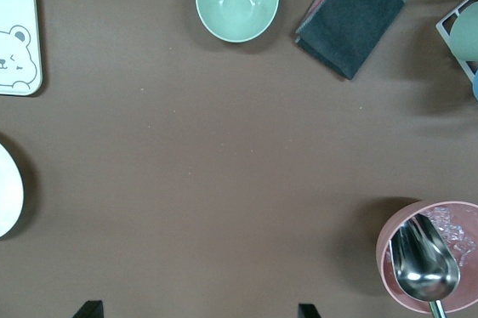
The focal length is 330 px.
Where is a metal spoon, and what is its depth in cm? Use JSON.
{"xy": [428, 274], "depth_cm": 54.5}
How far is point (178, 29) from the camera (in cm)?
53.6
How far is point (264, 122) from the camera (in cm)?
57.0
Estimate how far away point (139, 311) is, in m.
0.677
